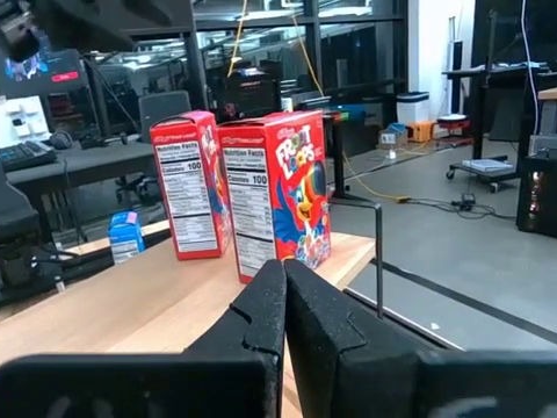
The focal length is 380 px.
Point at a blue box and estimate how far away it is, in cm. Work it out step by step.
Position in the image: (125, 236)
Edges: (109, 240), (141, 234)
Size in pixels = sqrt((141 - 109)**2 + (240 - 234)**2) = 33 px
Real size ~ 4.7 cm
Distance from the camera = focal length * real size / size in pixels = 380 * 4.7 / 33 = 54.1 cm
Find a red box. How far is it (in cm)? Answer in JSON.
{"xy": [273, 144], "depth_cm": 27.5}
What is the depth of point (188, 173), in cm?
31.6
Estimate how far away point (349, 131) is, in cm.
469.2
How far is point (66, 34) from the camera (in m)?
0.324
